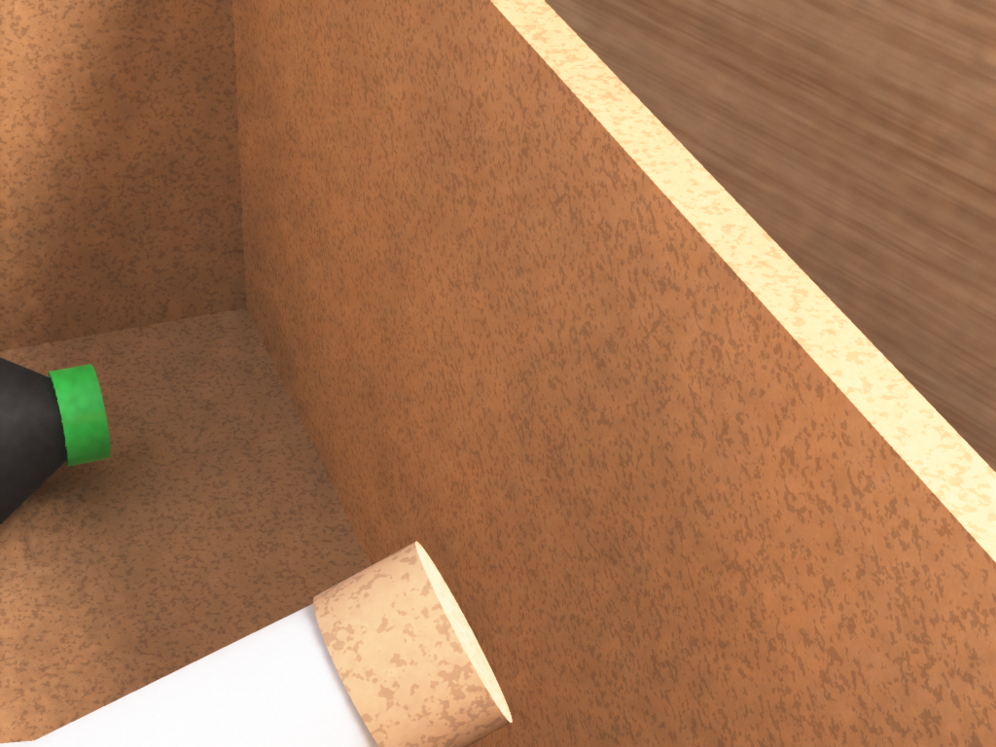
the point at (68,488) distance from lens (millimetres): 534
measured depth of the point at (14,129) (millimetres): 543
the point at (150,695) z-depth (millimetres): 240
